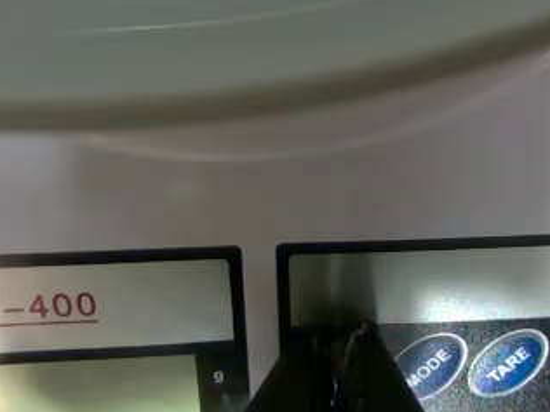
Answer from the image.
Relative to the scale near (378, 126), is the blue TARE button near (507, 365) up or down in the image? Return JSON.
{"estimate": "down"}
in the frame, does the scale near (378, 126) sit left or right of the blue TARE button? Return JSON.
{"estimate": "left"}
